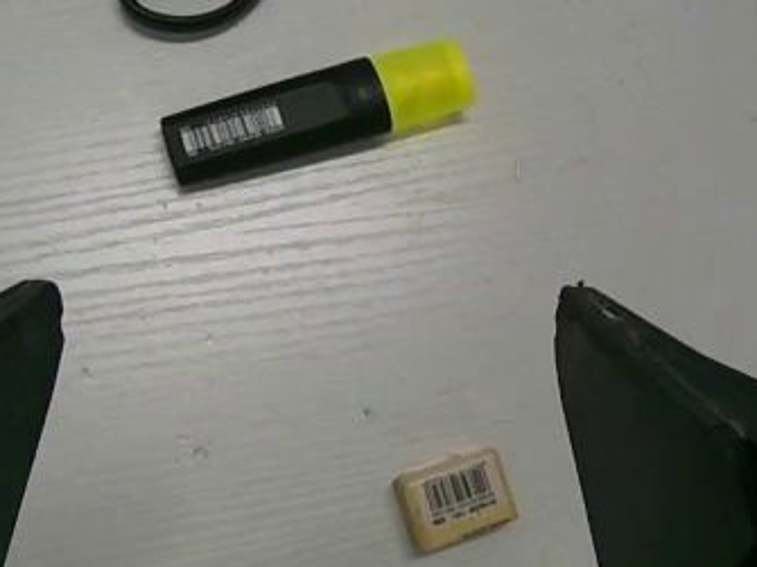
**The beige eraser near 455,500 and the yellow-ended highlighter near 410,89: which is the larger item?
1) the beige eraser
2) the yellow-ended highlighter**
2

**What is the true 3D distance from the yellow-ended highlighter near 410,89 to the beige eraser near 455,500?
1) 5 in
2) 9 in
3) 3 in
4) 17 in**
1

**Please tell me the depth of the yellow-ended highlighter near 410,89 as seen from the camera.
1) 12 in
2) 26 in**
1

